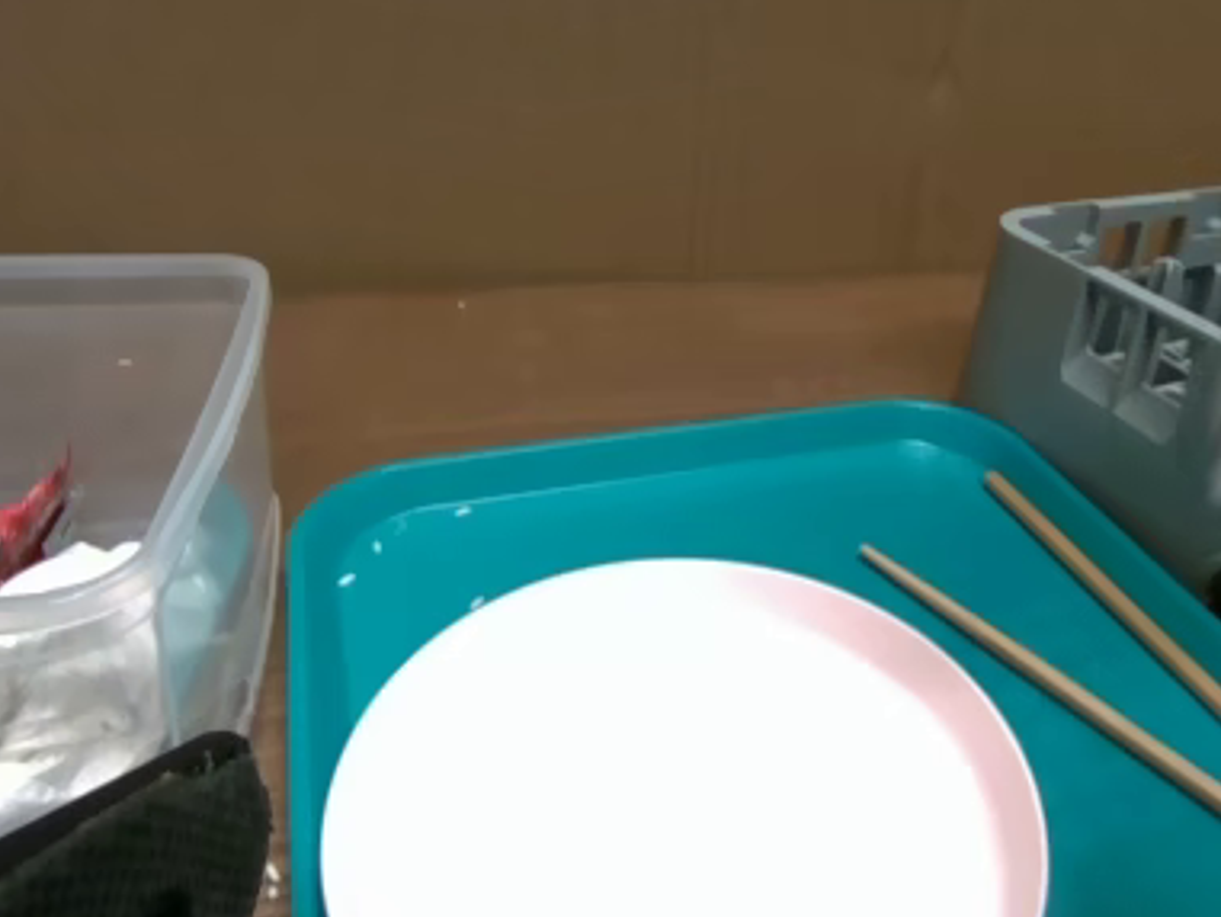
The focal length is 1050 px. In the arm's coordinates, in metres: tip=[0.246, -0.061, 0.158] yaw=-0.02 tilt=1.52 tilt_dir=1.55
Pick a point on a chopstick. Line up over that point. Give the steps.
Chopstick: at (991, 639)
Where the gripper would land: below the picture
Gap right in the picture: about 0.093 m
Gap up in the picture: about 0.212 m
Picture right, in the arm's axes = (cos(yaw), sin(yaw)) = (cos(-0.02), sin(-0.02)) = (1.000, -0.020)
Picture up, in the arm's axes = (-sin(yaw), cos(yaw)) = (0.020, 1.000)
Move = gap right * picture right + gap up * picture up = 0.093 * (1.000, -0.020) + 0.212 * (0.020, 1.000) = (0.097, 0.210) m
Target = tip + move = (0.246, -0.061) + (0.097, 0.210) = (0.343, 0.149) m
Distance to move = sqrt(0.097^2 + 0.210^2) = 0.231 m
Already lined up (within 0.02 m)? 0.231 >= 0.02, so no
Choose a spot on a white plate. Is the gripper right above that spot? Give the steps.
White plate: at (684, 790)
Where the gripper would land: below the picture
Gap right in the picture: about -0.008 m
Gap up in the picture: about 0.142 m
Picture right, in the arm's axes = (cos(yaw), sin(yaw)) = (cos(-0.02), sin(-0.02)) = (1.000, -0.020)
Picture up, in the arm's axes = (-sin(yaw), cos(yaw)) = (0.020, 1.000)
Move = gap right * picture right + gap up * picture up = -0.008 * (1.000, -0.020) + 0.142 * (0.020, 1.000) = (-0.005, 0.142) m
Target = tip + move = (0.246, -0.061) + (-0.005, 0.142) = (0.241, 0.081) m
Distance to move = sqrt((-0.005)^2 + 0.142^2) = 0.142 m
Lined up (within 0.02 m)? 0.142 >= 0.02, so no
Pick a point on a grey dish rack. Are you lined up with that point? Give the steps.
Grey dish rack: at (1104, 357)
Where the gripper would land: below the picture
Gap right in the picture: about 0.148 m
Gap up in the picture: about 0.322 m
Picture right, in the arm's axes = (cos(yaw), sin(yaw)) = (cos(-0.02), sin(-0.02)) = (1.000, -0.020)
Picture up, in the arm's axes = (-sin(yaw), cos(yaw)) = (0.020, 1.000)
Move = gap right * picture right + gap up * picture up = 0.148 * (1.000, -0.020) + 0.322 * (0.020, 1.000) = (0.154, 0.319) m
Target = tip + move = (0.246, -0.061) + (0.154, 0.319) = (0.400, 0.258) m
Distance to move = sqrt(0.154^2 + 0.319^2) = 0.354 m
Lined up (within 0.02 m)? 0.354 >= 0.02, so no
